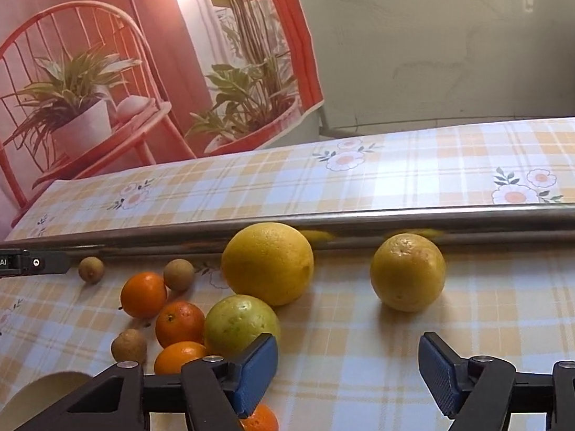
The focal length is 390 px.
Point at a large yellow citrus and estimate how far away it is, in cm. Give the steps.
Pixel: (267, 261)
Opposite edges: (225, 247), (311, 276)
Size in pixels = √((311 - 225)² + (276 - 247)²) = 91 px
Real size ≈ 6.1 cm
Distance = focal length · real size / size in pixels = 390 · 6.1 / 91 = 26.1 cm
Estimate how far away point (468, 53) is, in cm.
115.6
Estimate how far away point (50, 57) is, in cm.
55.1
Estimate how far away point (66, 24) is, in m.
0.546
